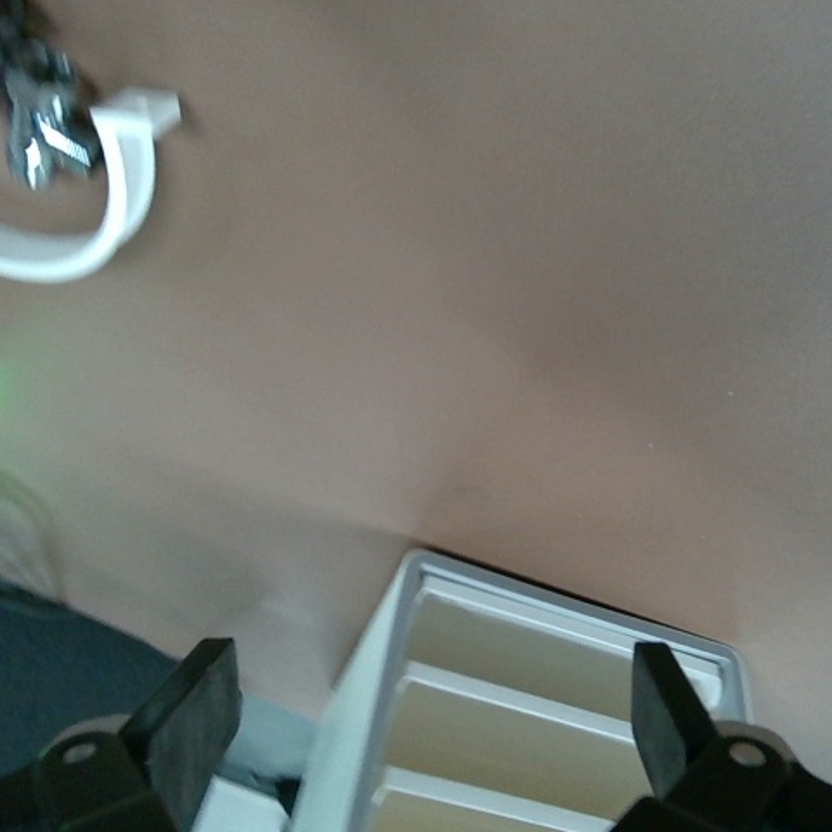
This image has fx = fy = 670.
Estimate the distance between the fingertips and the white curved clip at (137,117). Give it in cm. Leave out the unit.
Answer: 24.7
